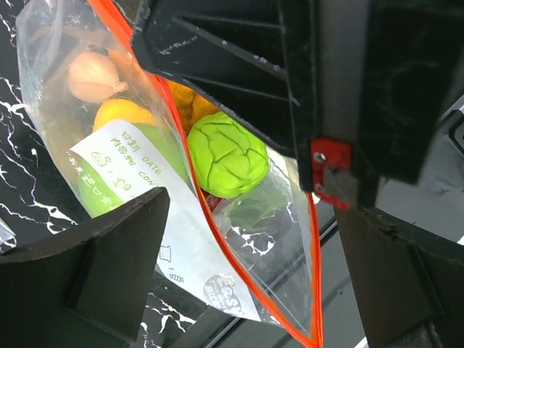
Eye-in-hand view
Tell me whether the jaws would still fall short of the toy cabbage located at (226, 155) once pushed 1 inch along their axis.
yes

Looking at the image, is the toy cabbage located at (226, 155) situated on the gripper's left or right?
left

